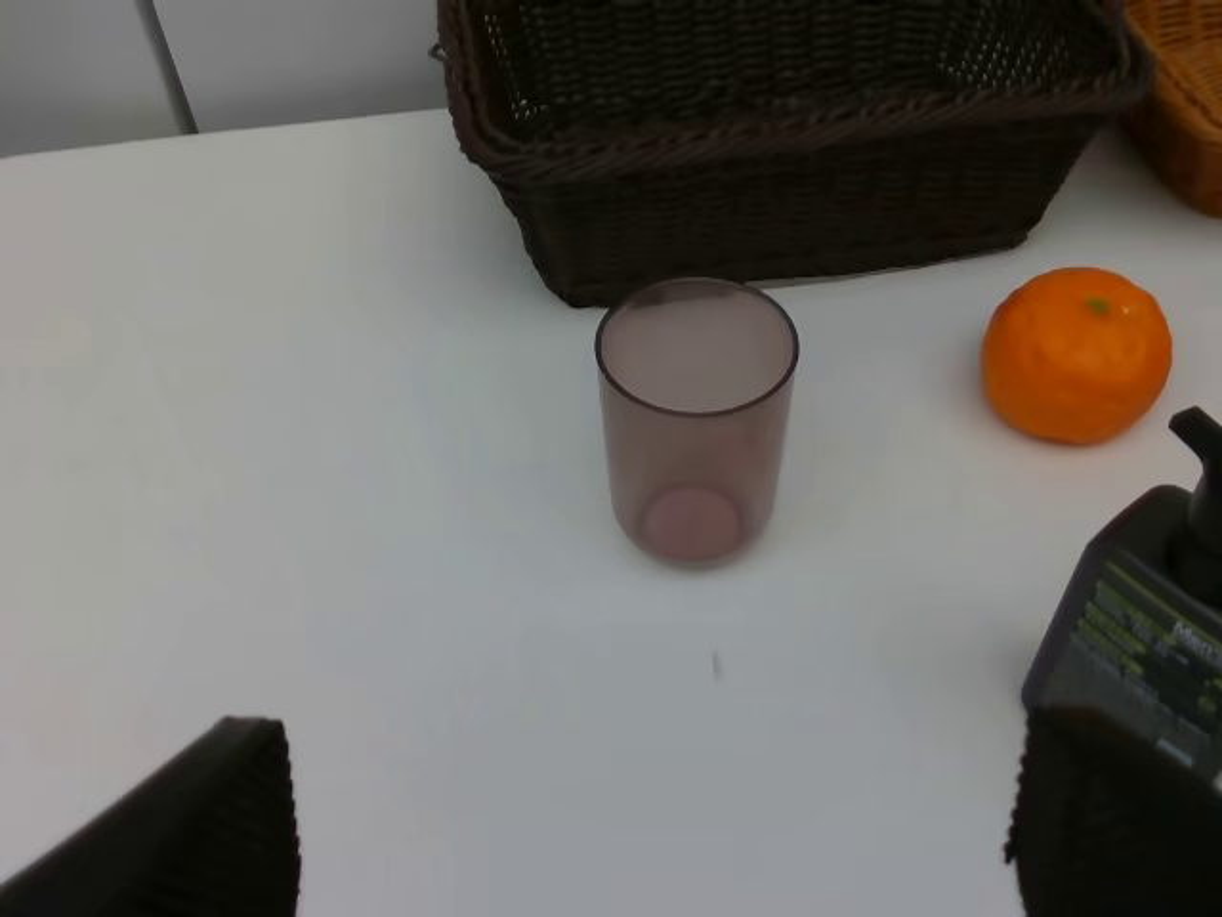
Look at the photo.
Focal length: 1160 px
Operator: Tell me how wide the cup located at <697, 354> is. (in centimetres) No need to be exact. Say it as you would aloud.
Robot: six centimetres
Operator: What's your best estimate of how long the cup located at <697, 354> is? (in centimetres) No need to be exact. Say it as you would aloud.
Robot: eleven centimetres
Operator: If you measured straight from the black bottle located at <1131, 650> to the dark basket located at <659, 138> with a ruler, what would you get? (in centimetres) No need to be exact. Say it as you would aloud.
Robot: twenty-six centimetres
